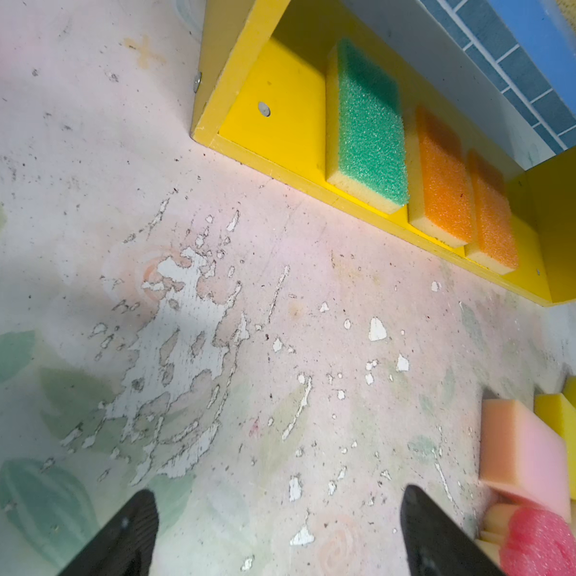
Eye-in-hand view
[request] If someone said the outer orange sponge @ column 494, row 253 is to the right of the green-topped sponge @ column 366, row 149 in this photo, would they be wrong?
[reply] no
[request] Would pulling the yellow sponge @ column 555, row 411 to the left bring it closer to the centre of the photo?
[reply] yes
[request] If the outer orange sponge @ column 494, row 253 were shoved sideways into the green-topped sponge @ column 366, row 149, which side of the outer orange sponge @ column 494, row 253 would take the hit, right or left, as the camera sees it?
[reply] left
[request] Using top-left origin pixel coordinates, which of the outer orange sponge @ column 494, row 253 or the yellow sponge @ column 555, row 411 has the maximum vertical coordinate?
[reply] the yellow sponge
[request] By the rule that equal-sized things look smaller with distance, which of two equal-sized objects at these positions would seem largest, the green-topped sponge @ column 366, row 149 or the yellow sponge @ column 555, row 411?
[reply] the green-topped sponge
